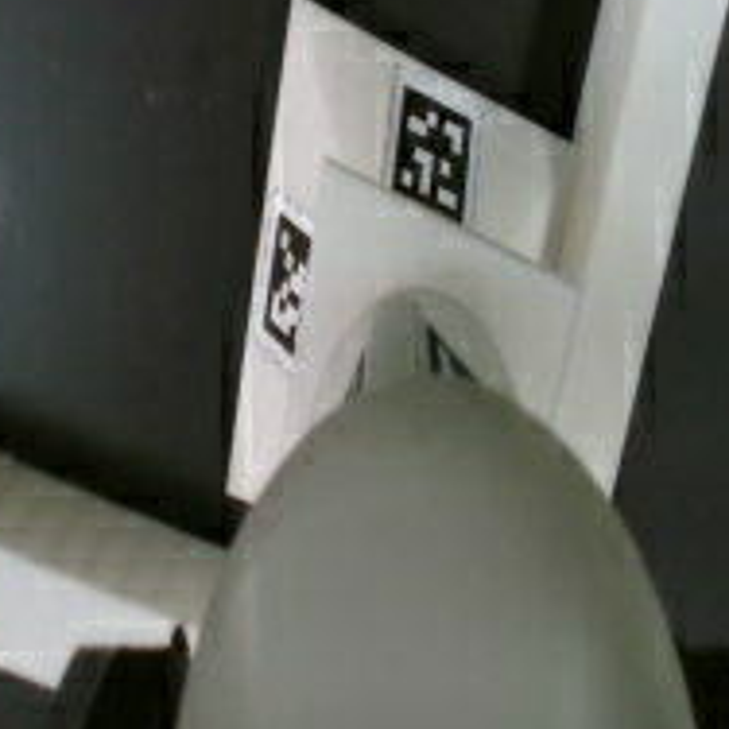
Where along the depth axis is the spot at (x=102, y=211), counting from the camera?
18.7 cm from the camera.
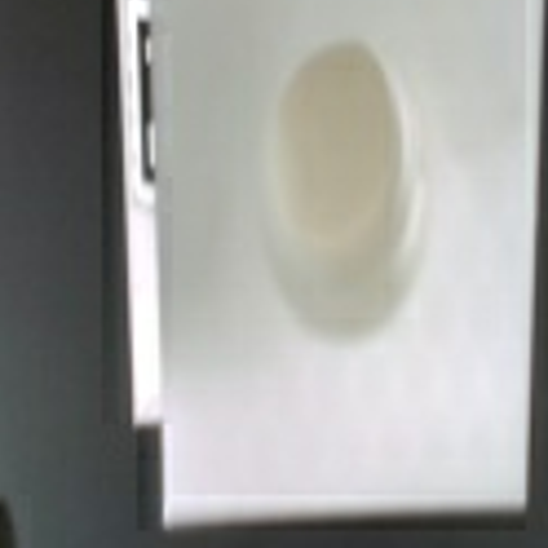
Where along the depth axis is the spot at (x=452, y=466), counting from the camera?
10.8 cm from the camera.
